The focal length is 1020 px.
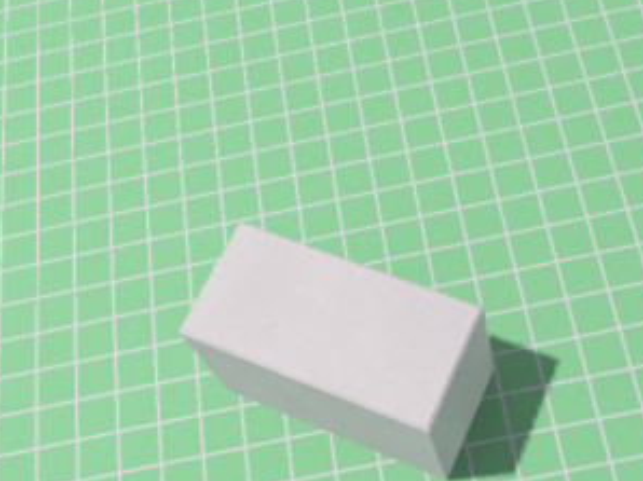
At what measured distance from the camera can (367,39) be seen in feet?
1.055

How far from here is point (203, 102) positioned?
323mm

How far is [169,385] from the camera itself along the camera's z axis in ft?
0.920

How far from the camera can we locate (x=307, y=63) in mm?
322

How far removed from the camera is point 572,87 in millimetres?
298

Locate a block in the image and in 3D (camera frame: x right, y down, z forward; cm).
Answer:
[344, 348], at (0.5, 2.4, 22.8)
